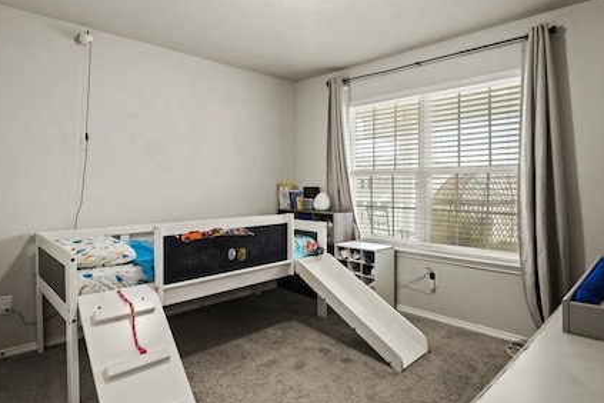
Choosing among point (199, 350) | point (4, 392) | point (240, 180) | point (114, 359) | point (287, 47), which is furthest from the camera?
point (240, 180)

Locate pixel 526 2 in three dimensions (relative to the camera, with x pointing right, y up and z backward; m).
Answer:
(1.48, 1.31, -2.36)

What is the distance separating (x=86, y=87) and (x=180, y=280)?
174 centimetres

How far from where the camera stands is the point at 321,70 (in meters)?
3.97

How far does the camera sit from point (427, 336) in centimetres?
284

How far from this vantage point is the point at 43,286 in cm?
261

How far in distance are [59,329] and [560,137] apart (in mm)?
3771

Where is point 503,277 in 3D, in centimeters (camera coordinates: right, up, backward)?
(152, -57, -279)

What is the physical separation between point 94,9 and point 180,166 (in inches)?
54.2

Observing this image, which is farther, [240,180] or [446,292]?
[240,180]

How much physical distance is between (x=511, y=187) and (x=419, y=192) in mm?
776

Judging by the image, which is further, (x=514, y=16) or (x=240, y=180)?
(x=240, y=180)

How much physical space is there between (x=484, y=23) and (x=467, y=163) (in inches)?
41.9

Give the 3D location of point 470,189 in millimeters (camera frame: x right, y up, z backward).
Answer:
(1395, 104, -3036)

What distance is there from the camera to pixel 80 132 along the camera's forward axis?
2.95 metres

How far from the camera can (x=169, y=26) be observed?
9.41 ft

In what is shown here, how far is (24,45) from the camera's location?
2681mm

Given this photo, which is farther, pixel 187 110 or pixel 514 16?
pixel 187 110

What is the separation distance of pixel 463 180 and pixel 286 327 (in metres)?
1.88

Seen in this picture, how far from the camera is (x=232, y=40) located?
3.13m

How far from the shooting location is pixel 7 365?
2.58 metres

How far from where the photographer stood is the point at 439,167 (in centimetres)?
319

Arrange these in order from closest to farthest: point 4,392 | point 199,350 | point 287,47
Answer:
point 4,392 < point 199,350 < point 287,47
